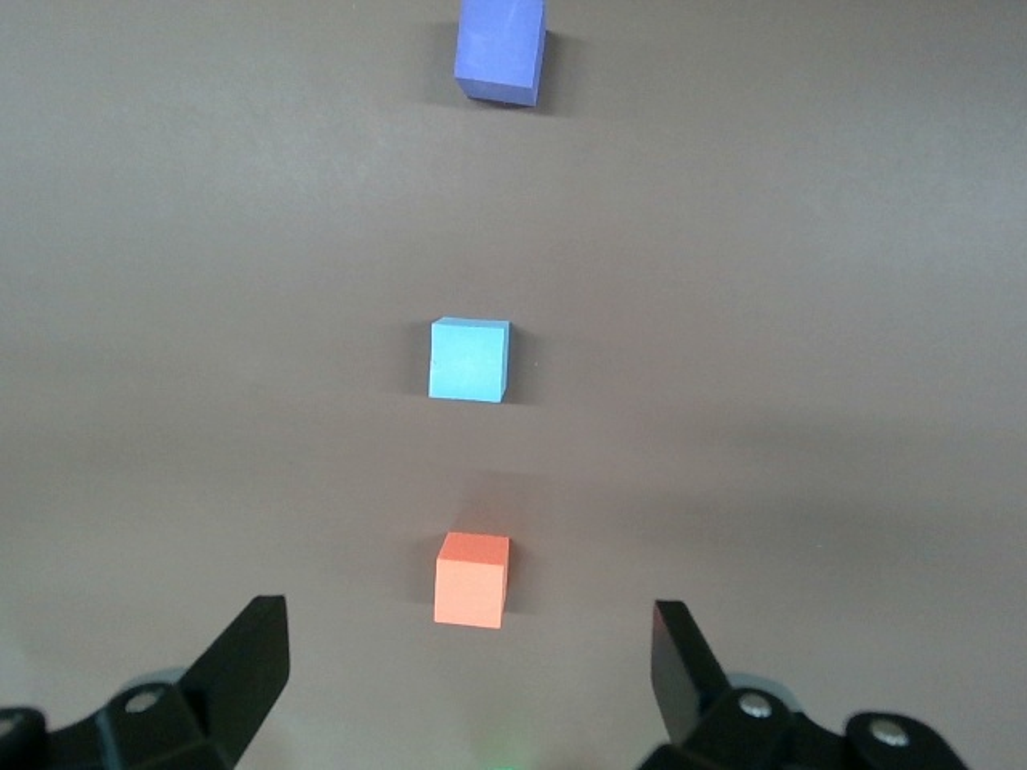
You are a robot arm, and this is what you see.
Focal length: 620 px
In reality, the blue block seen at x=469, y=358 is 6.1 cm wide.
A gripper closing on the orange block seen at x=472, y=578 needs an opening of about 6.4 cm.
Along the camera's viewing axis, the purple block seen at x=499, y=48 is 44.7 cm out.
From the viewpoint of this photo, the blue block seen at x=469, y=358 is 49.5 cm away.
